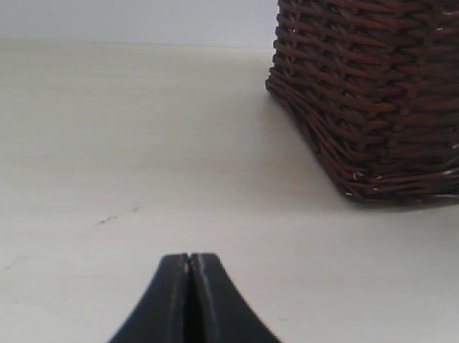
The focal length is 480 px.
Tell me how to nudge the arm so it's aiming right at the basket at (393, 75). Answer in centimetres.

15.0 cm to the right, then 0.5 cm up.

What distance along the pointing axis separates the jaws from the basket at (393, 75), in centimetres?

25.3 cm.

